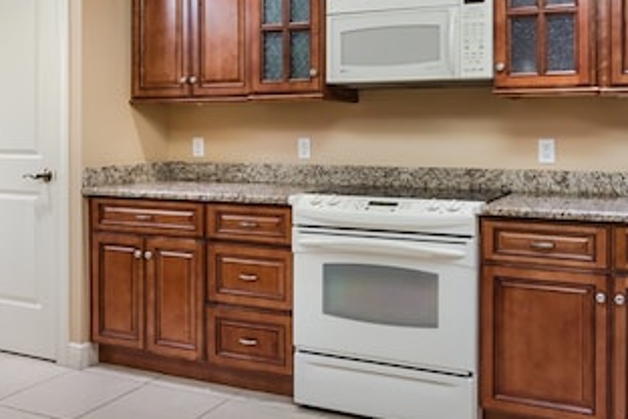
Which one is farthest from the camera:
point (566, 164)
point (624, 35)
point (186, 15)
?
point (186, 15)

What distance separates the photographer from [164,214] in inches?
133

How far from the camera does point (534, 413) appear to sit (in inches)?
103

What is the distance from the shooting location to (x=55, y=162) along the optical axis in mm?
3634

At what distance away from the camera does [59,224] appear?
3.65 metres

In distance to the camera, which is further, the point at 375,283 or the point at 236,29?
the point at 236,29

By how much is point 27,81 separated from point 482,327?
8.85ft

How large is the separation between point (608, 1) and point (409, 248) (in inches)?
50.6

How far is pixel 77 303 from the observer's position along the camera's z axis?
3.68 meters

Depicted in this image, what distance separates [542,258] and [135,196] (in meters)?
2.00

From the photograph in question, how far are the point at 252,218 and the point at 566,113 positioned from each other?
1.53 meters

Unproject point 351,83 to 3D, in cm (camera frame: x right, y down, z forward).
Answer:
(18, -60, 312)

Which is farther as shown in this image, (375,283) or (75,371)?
(75,371)

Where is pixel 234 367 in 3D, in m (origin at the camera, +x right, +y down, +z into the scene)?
(-0.36, 0.73, 3.30)

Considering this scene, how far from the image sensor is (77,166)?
3597 millimetres

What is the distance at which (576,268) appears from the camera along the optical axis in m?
2.48

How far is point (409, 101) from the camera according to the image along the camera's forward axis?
3.38m

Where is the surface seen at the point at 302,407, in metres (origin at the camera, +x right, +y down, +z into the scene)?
(-0.04, 0.86, 3.09)

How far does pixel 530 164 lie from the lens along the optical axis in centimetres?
312

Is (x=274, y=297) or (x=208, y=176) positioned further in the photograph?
(x=208, y=176)

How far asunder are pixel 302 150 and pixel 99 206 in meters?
1.10

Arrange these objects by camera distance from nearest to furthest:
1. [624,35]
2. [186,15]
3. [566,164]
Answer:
[624,35] < [566,164] < [186,15]

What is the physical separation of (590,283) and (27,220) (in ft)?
9.47
